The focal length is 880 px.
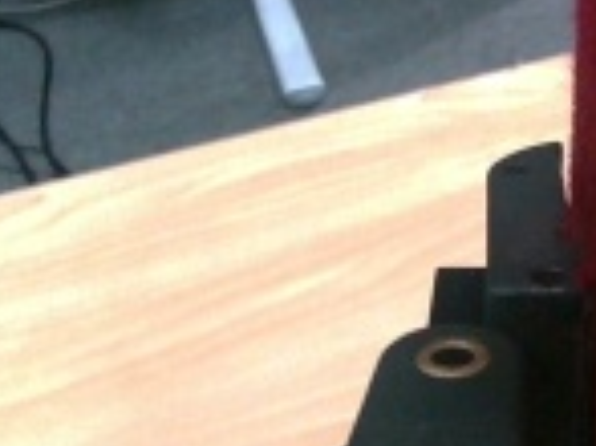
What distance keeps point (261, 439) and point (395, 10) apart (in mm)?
1423

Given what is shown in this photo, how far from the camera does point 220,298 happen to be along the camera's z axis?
40.1cm

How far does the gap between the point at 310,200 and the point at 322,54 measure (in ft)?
3.905

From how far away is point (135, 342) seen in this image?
0.391m

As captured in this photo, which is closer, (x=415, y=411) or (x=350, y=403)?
(x=415, y=411)

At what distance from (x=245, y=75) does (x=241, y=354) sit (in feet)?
4.066

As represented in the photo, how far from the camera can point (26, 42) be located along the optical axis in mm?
1745

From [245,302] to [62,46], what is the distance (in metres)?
1.426

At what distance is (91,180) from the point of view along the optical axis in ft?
1.553

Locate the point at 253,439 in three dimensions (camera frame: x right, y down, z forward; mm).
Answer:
(-15, 81, 346)

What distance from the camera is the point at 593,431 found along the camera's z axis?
8.1 cm

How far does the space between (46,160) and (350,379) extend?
1202 mm

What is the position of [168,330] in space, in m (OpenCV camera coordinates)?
(-0.051, 0.045, 0.393)

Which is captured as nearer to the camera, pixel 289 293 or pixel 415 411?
pixel 415 411

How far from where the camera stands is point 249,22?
5.571 ft

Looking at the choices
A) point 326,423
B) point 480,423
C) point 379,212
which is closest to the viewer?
point 480,423

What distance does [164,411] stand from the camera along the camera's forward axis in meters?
0.363

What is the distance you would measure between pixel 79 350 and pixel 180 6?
4.812ft

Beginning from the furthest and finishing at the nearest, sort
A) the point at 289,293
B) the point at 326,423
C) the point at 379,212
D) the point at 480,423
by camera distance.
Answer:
the point at 379,212, the point at 289,293, the point at 326,423, the point at 480,423

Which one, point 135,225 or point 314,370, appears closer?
point 314,370

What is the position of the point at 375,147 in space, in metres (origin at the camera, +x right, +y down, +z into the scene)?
(0.041, -0.039, 0.460)

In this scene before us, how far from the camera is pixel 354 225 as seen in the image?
421 mm

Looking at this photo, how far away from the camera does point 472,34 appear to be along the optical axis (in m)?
1.574
